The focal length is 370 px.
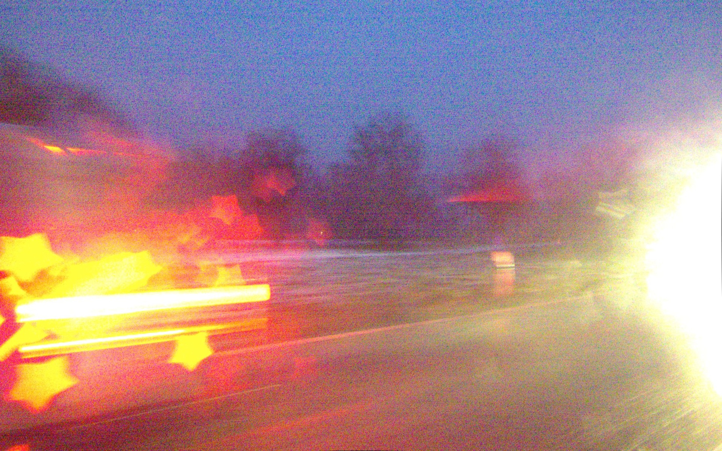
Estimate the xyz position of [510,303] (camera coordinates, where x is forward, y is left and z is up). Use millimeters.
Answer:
(7476, -2973, -1458)

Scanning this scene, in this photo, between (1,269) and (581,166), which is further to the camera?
(581,166)

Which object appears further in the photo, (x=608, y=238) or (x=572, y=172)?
(x=608, y=238)

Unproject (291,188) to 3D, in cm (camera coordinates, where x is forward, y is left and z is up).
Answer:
(219, 42, 23)

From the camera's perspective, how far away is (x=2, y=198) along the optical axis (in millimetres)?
1717

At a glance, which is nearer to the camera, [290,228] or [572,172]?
[290,228]

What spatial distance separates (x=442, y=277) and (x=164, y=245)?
911 centimetres

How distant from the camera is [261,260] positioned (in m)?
2.30

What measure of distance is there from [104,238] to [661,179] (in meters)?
59.7

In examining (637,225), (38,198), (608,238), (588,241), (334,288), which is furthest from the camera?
(637,225)

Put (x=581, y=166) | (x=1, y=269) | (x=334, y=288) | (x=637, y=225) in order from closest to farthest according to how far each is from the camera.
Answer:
(x=1, y=269), (x=334, y=288), (x=581, y=166), (x=637, y=225)

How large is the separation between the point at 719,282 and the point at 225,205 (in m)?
13.7

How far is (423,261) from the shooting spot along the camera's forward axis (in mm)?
14910

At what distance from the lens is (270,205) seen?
7.77ft

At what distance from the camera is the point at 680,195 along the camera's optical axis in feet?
150

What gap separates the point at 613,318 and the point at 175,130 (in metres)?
7.32

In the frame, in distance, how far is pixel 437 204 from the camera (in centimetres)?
5833

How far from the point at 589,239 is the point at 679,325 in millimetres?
25062

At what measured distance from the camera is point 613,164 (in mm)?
43703

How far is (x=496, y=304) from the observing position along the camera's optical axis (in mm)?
7375

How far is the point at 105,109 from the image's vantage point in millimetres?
1912

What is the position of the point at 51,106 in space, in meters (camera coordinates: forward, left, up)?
(1.81, 1.52, 0.57)

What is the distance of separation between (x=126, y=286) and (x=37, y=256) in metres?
0.40
